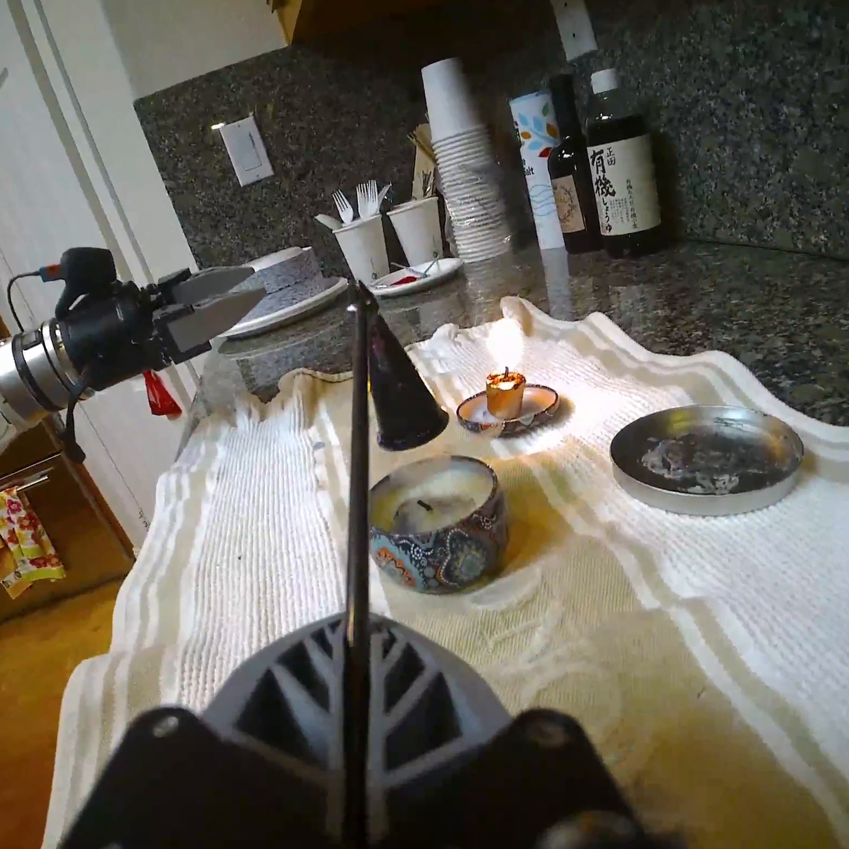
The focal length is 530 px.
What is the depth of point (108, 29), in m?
0.852
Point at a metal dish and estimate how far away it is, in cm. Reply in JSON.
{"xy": [692, 459], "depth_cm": 23.3}
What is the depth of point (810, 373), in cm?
26.9
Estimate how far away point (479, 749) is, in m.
0.072
